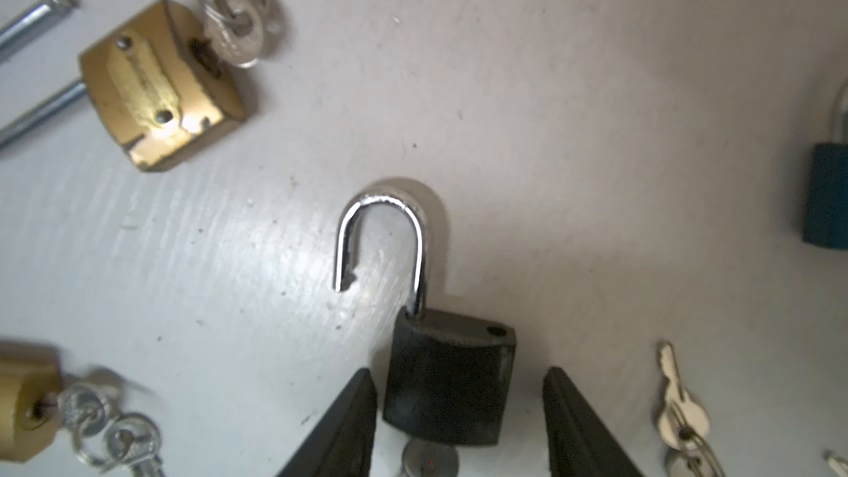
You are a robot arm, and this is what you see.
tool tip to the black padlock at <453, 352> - 17 mm
